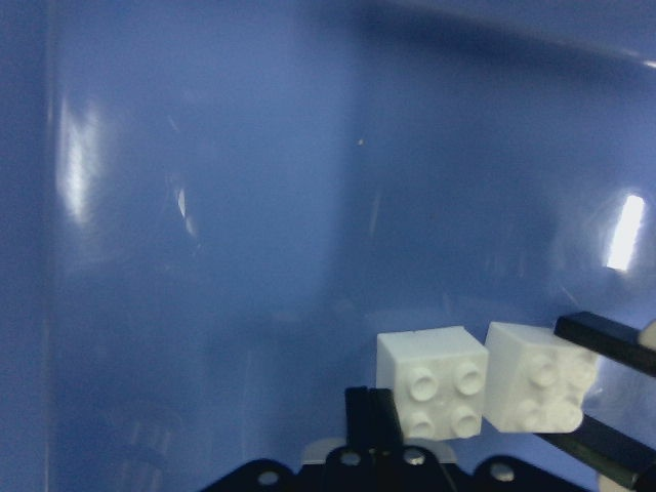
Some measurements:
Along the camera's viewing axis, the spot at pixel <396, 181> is 15.3 centimetres out.
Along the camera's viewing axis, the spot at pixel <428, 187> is 15.6 centimetres out.
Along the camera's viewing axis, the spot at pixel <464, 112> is 15.2 centimetres out.
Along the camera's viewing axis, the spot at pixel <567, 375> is 16.1 centimetres out.
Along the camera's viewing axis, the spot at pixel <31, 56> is 11.5 centimetres out.
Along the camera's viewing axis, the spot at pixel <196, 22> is 12.9 centimetres out.
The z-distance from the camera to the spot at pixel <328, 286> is 15.7 centimetres.
